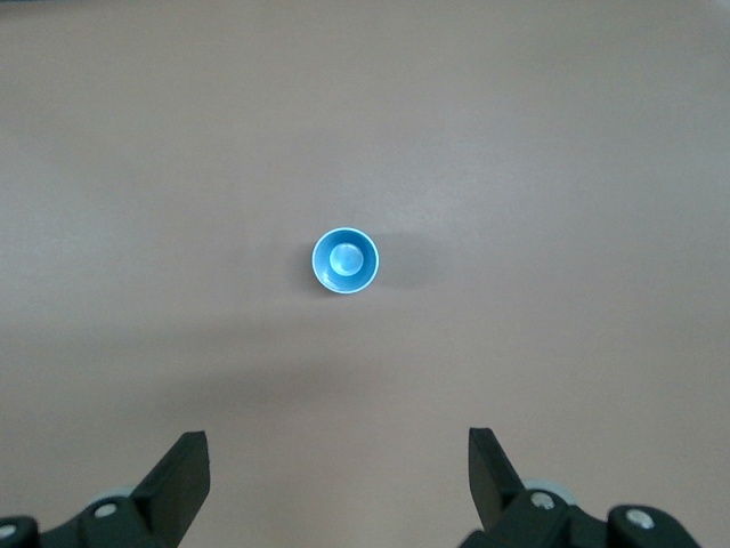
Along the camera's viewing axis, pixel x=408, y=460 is 64.8 centimetres out.
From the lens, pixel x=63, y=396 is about 63.5 centimetres away.
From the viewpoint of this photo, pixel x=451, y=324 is 63.7 centimetres away.
